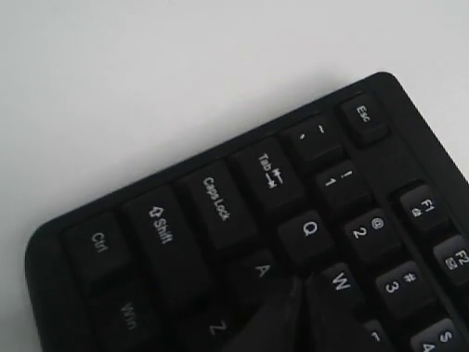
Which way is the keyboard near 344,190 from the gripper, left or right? right
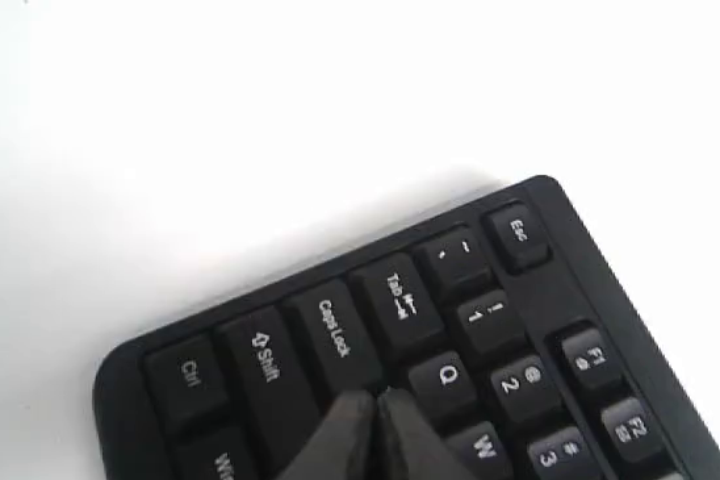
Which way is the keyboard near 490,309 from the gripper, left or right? right
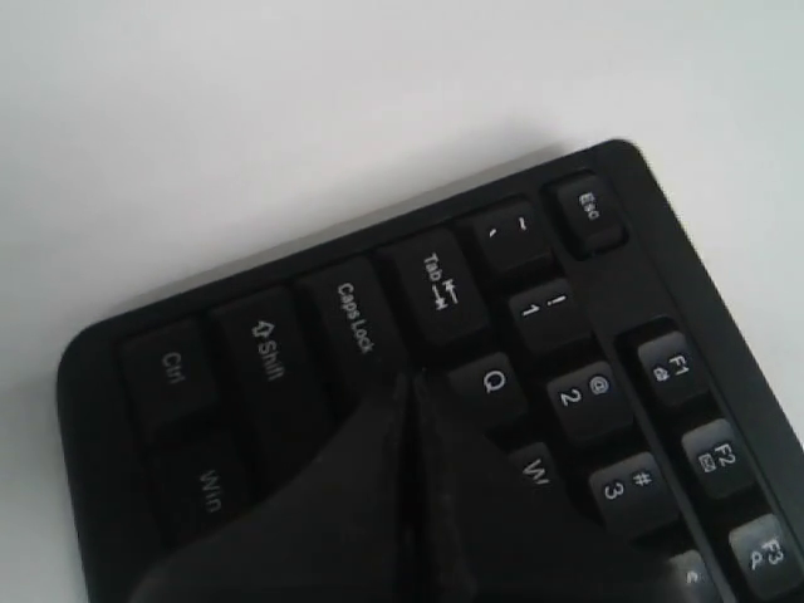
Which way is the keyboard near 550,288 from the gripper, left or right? right
